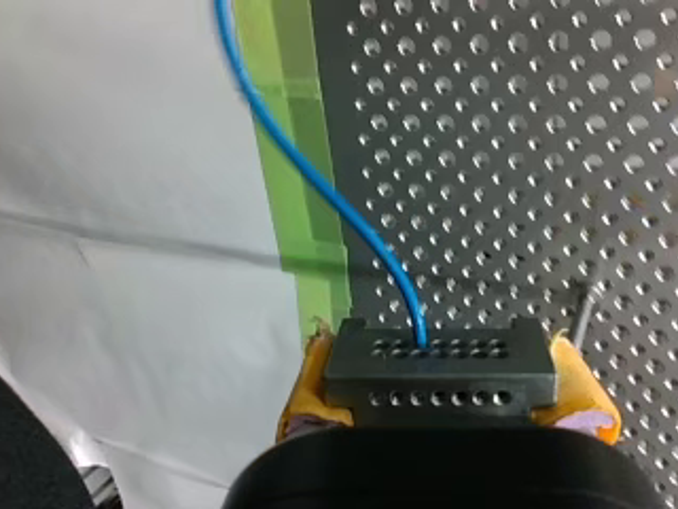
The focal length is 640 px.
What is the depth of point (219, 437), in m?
0.55
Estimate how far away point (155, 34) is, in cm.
39.0
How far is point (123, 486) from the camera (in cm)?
67.1
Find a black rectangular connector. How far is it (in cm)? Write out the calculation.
Location: (443, 361)
Endpoints: (325, 372), (554, 372)
Apparent size = 554 - 325 = 229 px
Physical size ≈ 4.0 cm
Distance from the camera = focal length * physical size / apparent size = 640 * 4.0 / 229 = 11.2 cm
